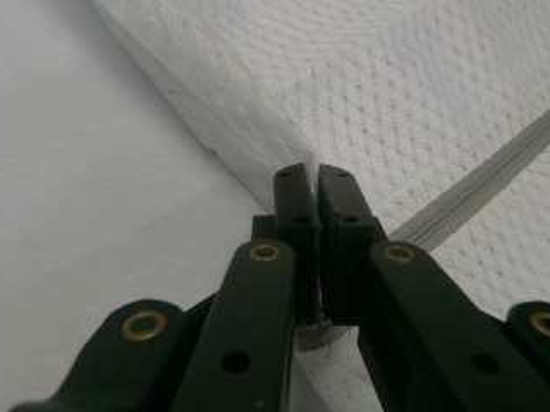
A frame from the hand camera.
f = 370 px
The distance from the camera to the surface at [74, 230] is 10.7cm.
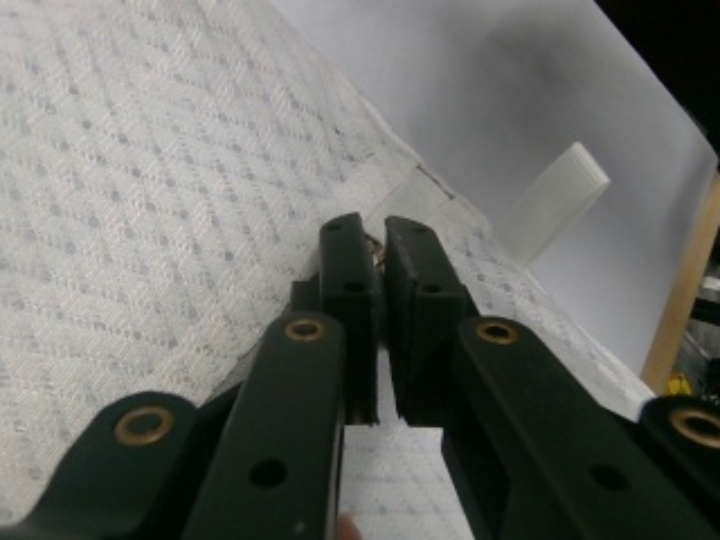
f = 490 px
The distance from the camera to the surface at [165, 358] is 10.2cm.
